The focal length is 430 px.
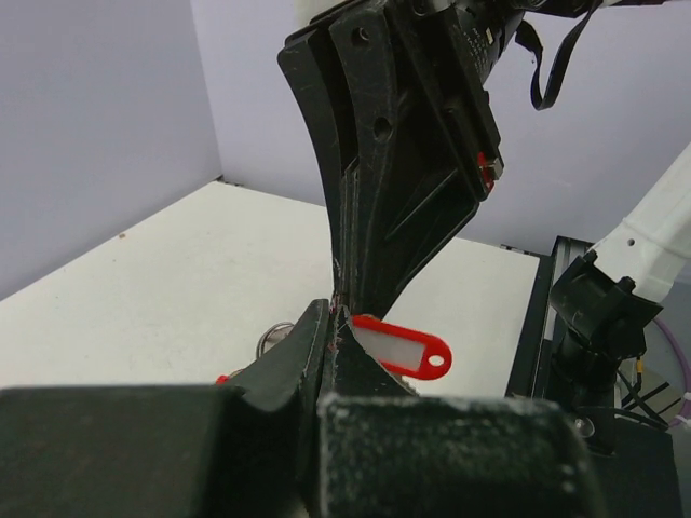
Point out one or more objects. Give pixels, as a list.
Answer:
- keyring [405, 351]

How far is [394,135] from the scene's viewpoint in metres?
0.157

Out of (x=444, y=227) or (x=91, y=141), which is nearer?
(x=444, y=227)

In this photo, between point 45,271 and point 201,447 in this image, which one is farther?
point 45,271

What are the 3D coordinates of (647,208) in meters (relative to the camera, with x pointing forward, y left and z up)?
(0.382, -0.277, 0.050)

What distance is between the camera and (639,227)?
386 millimetres

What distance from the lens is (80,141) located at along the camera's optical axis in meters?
0.694

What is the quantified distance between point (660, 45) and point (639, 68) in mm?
31

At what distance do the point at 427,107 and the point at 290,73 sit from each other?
0.060m

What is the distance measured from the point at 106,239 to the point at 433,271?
1.959ft

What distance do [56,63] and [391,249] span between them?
702 millimetres

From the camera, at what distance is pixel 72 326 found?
23.19 inches

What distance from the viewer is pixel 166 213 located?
857mm

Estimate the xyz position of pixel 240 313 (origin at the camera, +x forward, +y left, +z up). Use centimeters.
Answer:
(60.6, 14.7, -7.1)

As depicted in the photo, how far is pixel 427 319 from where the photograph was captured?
1.921ft

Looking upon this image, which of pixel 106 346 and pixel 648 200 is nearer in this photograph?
pixel 648 200

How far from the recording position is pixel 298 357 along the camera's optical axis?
9.4 centimetres

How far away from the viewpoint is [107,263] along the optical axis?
71.5cm
